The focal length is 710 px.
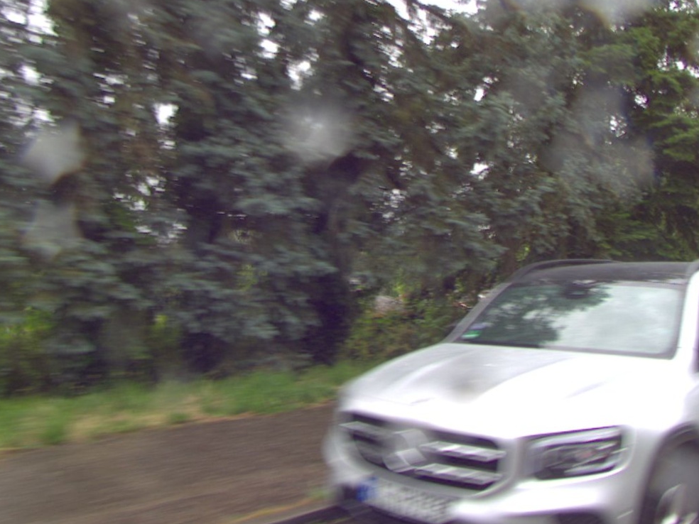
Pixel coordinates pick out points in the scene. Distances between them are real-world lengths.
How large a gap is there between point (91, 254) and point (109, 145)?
1.18 m

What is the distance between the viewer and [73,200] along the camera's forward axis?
301 inches

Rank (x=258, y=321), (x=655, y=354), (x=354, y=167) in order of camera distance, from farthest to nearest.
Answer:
(x=354, y=167)
(x=258, y=321)
(x=655, y=354)

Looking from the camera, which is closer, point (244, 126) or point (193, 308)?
point (244, 126)

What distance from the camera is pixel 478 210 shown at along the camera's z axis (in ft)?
30.3

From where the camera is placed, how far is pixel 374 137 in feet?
33.3

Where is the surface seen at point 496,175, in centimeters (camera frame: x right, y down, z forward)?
(250, -143, 1243)

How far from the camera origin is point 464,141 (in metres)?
9.00

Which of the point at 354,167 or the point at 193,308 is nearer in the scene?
the point at 193,308

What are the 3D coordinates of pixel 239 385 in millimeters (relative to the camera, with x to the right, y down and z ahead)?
(-1192, 1282, 7534)

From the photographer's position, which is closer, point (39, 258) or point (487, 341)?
point (487, 341)

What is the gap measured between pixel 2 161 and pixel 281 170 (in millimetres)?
3105

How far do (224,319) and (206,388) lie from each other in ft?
2.99

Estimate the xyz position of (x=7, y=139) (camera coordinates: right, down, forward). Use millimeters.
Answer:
(-3576, -1239, 7114)

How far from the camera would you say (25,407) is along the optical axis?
941 centimetres

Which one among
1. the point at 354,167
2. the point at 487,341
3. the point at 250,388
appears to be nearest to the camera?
the point at 487,341

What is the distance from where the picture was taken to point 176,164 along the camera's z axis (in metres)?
8.10

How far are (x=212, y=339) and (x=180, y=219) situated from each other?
167cm

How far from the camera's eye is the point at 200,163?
26.9 feet

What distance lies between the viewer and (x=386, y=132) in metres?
9.60

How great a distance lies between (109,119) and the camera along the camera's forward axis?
7.53 metres

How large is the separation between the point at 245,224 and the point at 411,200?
2.44 metres

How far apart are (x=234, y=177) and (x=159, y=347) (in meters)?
3.75
